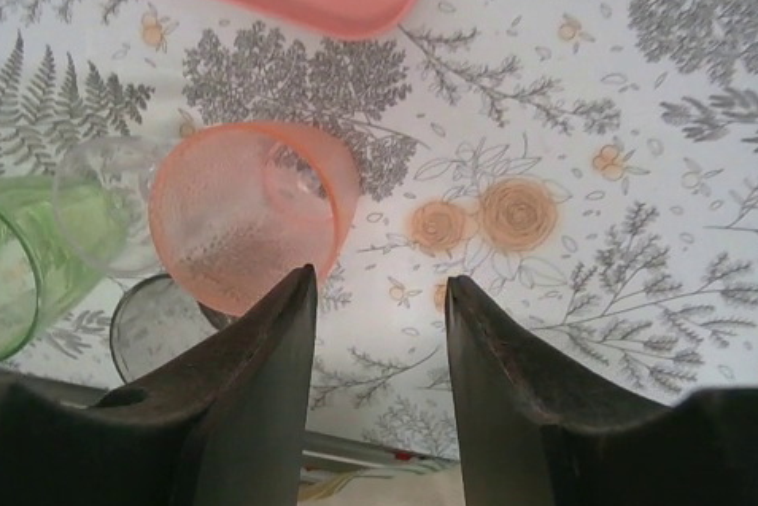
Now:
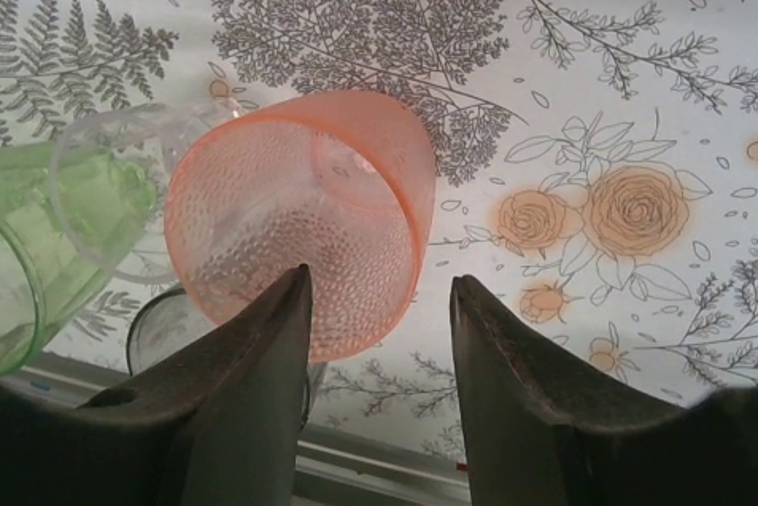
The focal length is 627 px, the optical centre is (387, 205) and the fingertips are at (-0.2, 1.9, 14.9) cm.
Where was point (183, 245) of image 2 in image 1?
[163, 235]
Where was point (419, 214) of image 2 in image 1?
[351, 223]
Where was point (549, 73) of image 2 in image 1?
[443, 110]
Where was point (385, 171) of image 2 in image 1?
[327, 181]
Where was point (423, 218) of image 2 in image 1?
[354, 228]
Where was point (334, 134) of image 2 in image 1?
[289, 145]
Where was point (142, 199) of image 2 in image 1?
[121, 219]
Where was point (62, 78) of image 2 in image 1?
[56, 126]
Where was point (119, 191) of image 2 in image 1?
[104, 211]
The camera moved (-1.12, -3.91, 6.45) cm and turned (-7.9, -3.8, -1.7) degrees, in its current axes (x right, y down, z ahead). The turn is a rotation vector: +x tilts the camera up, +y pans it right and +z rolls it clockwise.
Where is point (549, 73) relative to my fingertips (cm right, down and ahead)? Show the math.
In image 1: (443, 110)
Lens distortion: small
With the camera's turn undone = (443, 110) rotated by (7.9, 3.8, 1.7) degrees = (492, 20)
Shift in x = 492 - 549 = -57 px
Pixels from centre = 492 - 387 = 105 px
Depth = (focal length × move right - pixels from centre × move ahead) / shift = (627 × (-1.12) - 105 × 6.45) / (-57) = (-702.24 - 677.25) / (-57) = -1379.49 / (-57) = 24.2 cm
Right of the camera = (x - centre x) × depth / focal length = (549 - 387) × 24.2 / 627 = 6.3 cm
Down from the camera = (y - centre y) × depth / focal length = (73 - 205) × 24.2 / 627 = -5.1 cm
Offset = (right, down, depth) - fingertips = (6.3, -5.1, 24.2) - (-0.2, 1.9, 14.9) = (6.5, -7.0, 9.3) cm
Between the fingers? no
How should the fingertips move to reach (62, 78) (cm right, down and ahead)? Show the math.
In image 1: (56, 126)
Lens distortion: small
With the camera's turn undone = (56, 126) rotated by (7.9, 3.8, 1.7) degrees = (103, 31)
Shift in y = 31 - 78 = -47 px
Pixels from centre = 31 - 205 = -174 px
Depth = (focal length × move down - pixels from centre × move ahead) / shift = (627 × (-3.91) - (-174) × 6.45) / (-47) = (-2451.57 - (-1122.3)) / (-47) = -1329.27 / (-47) = 28.3 cm
Right of the camera = (x - centre x) × depth / focal length = (62 - 387) × 28.3 / 627 = -14.7 cm
Down from the camera = (y - centre y) × depth / focal length = (78 - 205) × 28.3 / 627 = -5.7 cm
Offset = (right, down, depth) - fingertips = (-14.7, -5.7, 28.3) - (-0.2, 1.9, 14.9) = (-14.5, -7.6, 13.4) cm
Between the fingers? no
